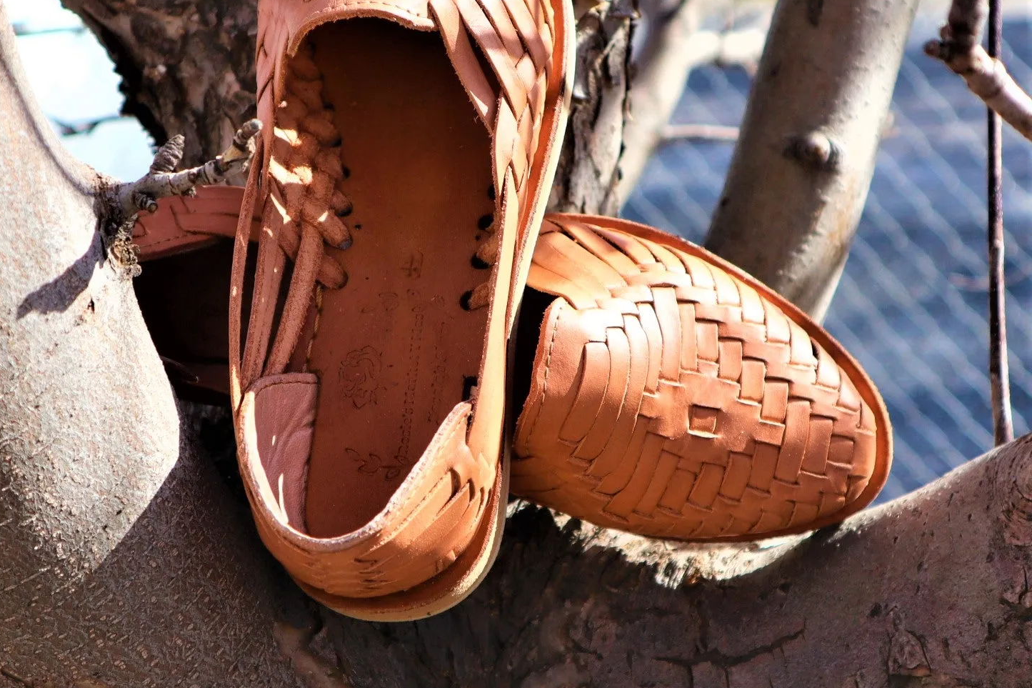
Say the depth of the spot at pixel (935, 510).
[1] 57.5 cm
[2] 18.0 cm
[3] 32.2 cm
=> 1
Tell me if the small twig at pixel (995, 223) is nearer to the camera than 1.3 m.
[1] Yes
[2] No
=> 1
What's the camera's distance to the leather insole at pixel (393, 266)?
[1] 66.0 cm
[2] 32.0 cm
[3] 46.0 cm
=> 1
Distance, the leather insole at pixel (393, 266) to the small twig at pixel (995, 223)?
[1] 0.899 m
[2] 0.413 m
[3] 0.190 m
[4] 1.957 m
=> 3
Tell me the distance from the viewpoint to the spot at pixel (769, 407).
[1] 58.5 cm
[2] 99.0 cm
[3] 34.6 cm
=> 1
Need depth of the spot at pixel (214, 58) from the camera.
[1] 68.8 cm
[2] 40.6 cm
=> 1
